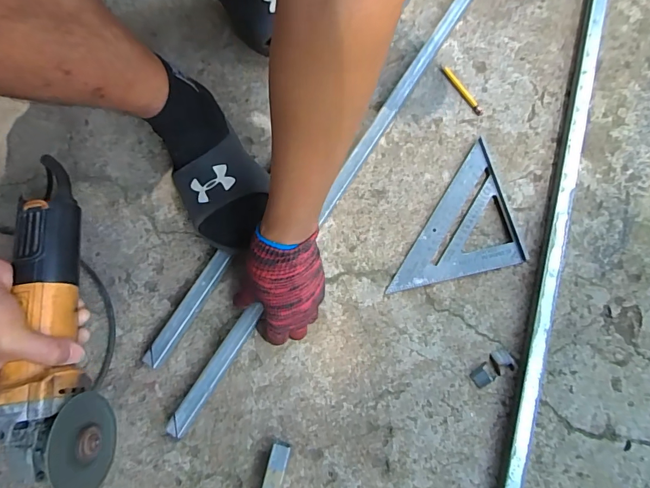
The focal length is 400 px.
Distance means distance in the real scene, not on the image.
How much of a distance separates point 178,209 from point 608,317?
0.568m

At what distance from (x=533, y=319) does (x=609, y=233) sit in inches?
6.22

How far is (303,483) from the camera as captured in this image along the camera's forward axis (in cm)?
45.5

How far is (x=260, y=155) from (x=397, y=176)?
0.647 feet

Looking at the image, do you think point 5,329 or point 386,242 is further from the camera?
point 386,242

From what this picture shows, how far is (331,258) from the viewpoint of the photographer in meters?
0.530

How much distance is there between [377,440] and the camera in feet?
1.516

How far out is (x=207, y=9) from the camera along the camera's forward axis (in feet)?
2.154

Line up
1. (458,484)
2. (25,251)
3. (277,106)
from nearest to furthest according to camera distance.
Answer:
(277,106)
(25,251)
(458,484)

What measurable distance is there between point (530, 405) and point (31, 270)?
0.528 metres

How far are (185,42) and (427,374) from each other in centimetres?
59.9

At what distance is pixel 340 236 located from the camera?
53.6 cm

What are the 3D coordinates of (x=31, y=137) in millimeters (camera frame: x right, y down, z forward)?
(-431, -156, 600)

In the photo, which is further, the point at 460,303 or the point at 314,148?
the point at 460,303

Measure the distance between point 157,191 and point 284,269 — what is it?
264 mm

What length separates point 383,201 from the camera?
1.789ft

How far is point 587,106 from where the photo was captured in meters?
0.536

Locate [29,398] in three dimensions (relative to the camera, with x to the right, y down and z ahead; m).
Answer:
(-0.246, 0.129, 0.341)

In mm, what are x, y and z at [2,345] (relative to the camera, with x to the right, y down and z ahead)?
(-266, 84, 338)

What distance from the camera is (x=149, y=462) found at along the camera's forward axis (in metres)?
0.470

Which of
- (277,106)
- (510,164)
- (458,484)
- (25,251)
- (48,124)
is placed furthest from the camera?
(48,124)

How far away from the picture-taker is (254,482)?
1.501 feet
